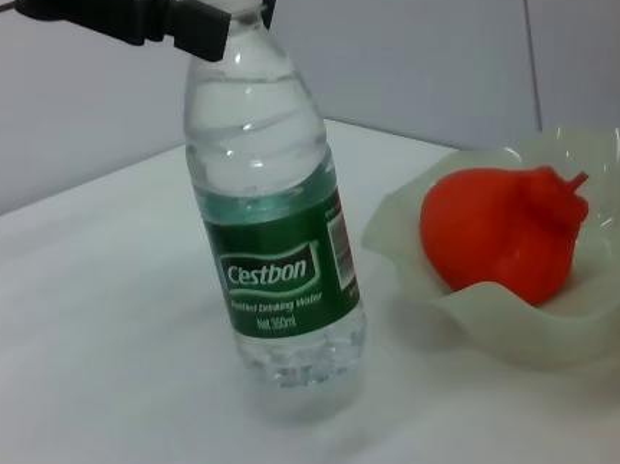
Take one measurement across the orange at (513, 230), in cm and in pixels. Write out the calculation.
Physical size: about 8.2 cm
Opposite edges: (422, 212), (574, 242)
Apparent size = sqrt((574 - 422)^2 + (242 - 212)^2) = 155 px
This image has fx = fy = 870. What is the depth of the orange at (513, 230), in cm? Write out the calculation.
Distance from the camera = focal length * physical size / apparent size = 870 * 8.2 / 155 = 46.0 cm
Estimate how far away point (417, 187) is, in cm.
53.0
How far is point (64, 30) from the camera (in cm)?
84.4
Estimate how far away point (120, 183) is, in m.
0.862
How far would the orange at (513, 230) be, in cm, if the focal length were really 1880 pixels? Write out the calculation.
Distance from the camera = focal length * physical size / apparent size = 1880 * 8.2 / 155 = 99.5 cm
